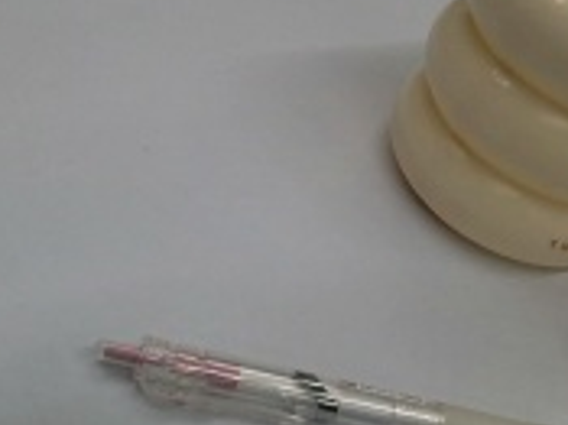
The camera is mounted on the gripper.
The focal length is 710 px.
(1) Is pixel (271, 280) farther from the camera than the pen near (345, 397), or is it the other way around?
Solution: Pixel (271, 280) is deeper.
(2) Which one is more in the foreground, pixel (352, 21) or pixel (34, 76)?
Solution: It's pixel (34, 76).
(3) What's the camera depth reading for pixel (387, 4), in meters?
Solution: Close to 0.364m.
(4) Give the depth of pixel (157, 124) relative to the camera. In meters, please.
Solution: Its depth is about 0.258m.
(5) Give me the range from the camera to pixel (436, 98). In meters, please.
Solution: About 0.248m from the camera.
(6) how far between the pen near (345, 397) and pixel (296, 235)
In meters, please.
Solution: Somewhere around 0.064m.
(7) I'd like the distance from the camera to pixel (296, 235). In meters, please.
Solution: Pixel (296, 235) sits about 0.242m away.
